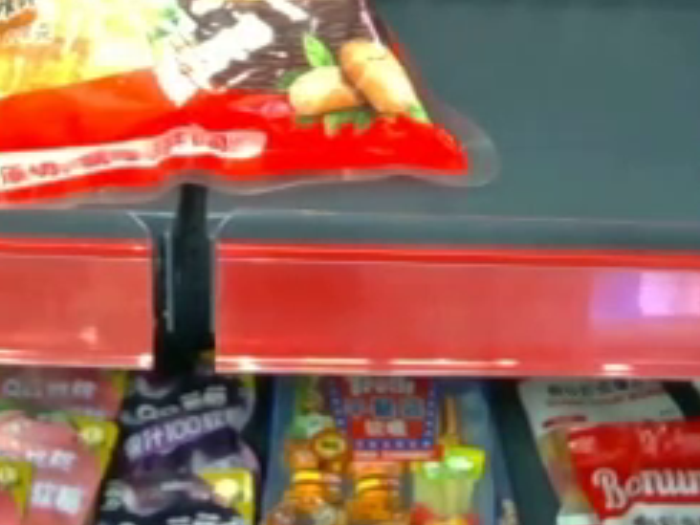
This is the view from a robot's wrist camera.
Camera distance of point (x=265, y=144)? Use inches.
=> Somewhere near 11.5 in.
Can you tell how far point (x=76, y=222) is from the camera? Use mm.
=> I'd say 285 mm.
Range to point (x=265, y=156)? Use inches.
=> It's about 11.6 in away.
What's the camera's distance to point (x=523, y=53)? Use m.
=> Roughly 0.378 m from the viewpoint.
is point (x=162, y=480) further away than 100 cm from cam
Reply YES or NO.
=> NO
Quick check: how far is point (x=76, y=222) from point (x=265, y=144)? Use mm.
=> Estimated: 64 mm.
